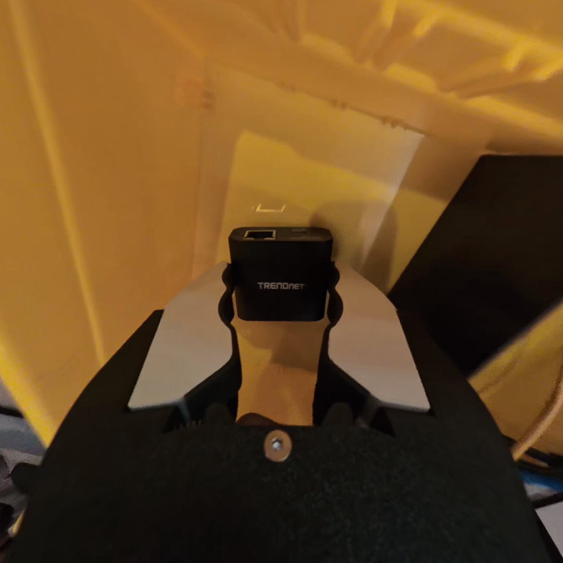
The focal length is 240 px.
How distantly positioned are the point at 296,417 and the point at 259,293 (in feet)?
0.339

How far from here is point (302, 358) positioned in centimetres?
20.5

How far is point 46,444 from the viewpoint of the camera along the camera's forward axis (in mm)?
89

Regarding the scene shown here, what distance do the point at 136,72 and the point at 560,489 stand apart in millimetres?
279

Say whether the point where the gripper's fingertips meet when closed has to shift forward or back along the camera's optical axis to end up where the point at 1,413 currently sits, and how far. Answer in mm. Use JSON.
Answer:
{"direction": "forward", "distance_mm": 173}

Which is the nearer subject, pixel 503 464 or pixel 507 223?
pixel 503 464

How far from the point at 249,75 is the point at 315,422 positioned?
20.6cm

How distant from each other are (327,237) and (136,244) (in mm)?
87

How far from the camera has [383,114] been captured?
101 millimetres

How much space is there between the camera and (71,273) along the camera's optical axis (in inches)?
2.92

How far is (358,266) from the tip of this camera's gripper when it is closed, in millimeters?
52

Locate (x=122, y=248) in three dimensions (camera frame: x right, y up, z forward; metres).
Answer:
(-0.061, 0.013, 0.090)

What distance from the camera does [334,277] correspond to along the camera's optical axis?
0.376 ft

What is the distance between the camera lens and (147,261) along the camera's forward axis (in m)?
0.108

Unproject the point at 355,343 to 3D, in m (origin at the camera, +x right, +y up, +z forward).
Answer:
(0.024, -0.020, 0.077)

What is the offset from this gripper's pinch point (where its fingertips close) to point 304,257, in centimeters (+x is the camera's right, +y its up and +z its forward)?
(1.3, 0.3, -2.1)

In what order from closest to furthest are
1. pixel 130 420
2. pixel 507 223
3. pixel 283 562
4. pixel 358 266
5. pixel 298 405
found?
pixel 283 562 → pixel 130 420 → pixel 507 223 → pixel 358 266 → pixel 298 405

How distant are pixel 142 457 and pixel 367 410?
53mm

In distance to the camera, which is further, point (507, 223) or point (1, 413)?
point (1, 413)

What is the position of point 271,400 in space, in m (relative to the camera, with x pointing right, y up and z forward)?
(-0.007, -0.093, 0.185)

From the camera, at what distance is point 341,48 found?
60 millimetres

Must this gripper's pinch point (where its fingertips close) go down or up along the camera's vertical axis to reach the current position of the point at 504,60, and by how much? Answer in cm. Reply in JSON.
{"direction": "up", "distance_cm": 3.2}

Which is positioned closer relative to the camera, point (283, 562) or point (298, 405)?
point (283, 562)

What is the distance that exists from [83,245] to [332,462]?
0.294 feet

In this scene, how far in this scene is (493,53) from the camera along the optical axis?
0.044m

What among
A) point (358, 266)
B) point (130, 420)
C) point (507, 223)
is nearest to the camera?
point (130, 420)

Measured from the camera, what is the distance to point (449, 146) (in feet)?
0.373
